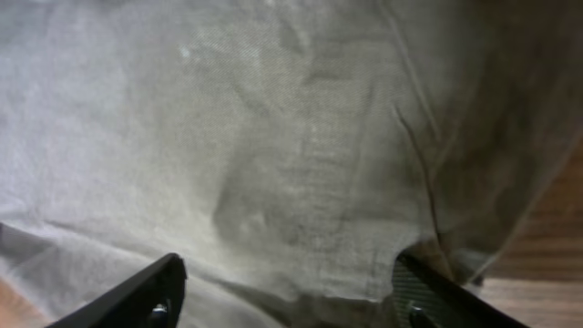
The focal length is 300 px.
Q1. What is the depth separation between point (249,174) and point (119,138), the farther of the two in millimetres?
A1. 23 mm

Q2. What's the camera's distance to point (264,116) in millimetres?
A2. 97 mm

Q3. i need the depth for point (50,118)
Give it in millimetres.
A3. 143 mm

